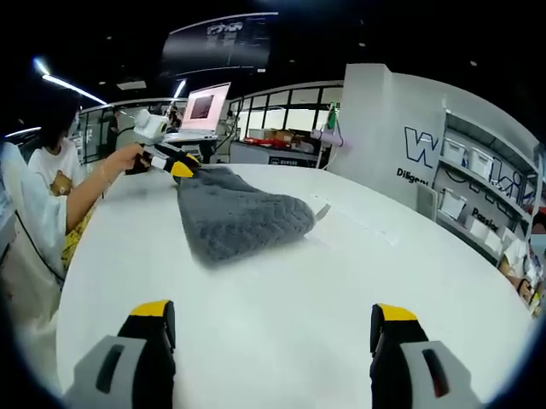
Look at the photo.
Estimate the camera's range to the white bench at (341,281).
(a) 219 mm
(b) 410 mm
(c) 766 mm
(a) 219 mm
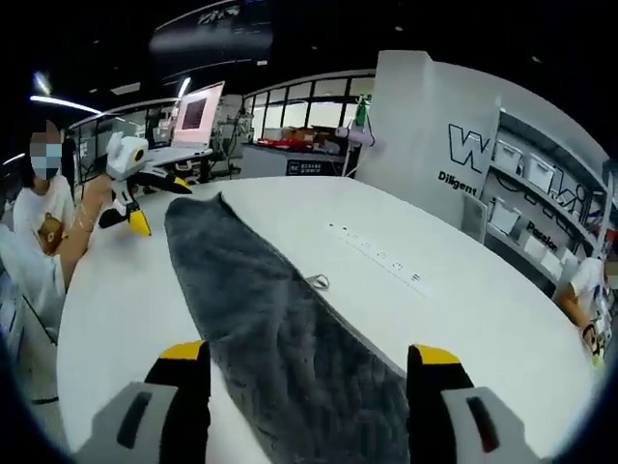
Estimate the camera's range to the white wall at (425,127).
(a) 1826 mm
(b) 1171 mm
(a) 1826 mm
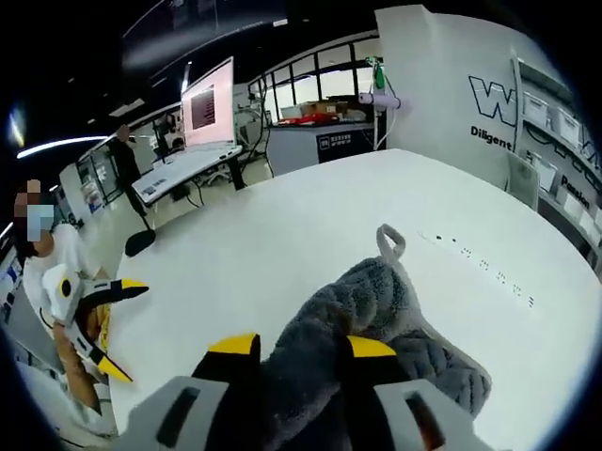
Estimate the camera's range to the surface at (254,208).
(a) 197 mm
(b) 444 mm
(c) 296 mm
(b) 444 mm
